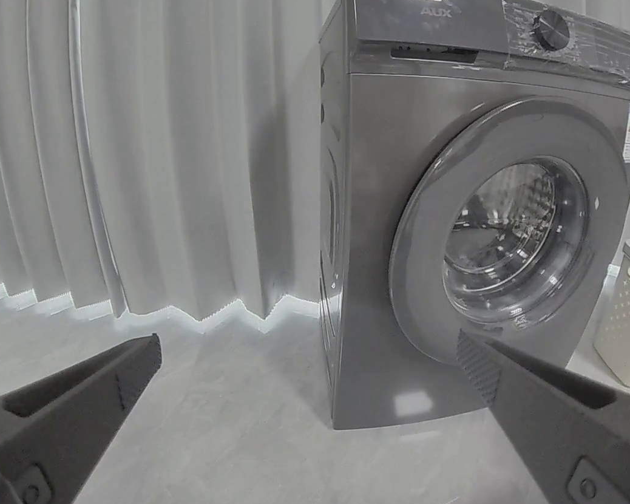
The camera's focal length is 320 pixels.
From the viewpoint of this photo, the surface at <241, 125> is 27.7 in away.
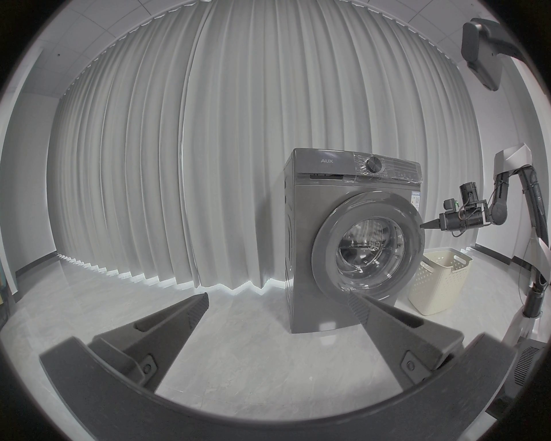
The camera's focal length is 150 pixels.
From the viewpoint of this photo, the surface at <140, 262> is 38.0 in away.
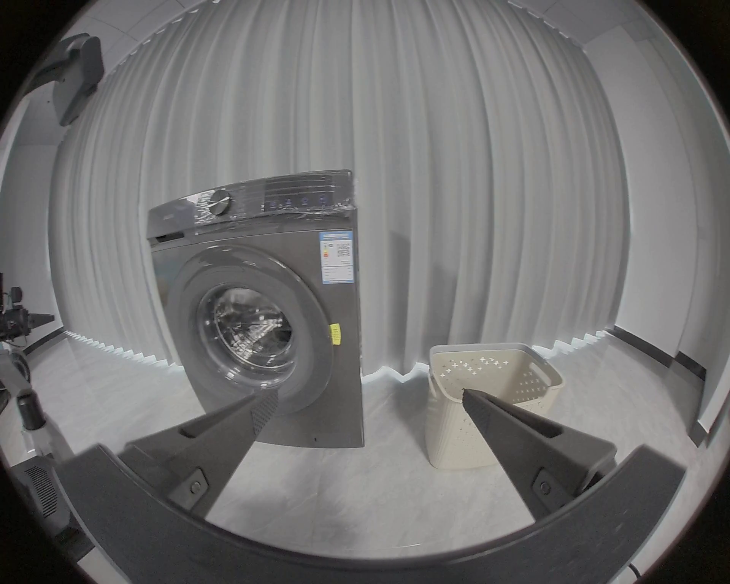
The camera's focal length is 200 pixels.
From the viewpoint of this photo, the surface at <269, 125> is 26.0 in away.
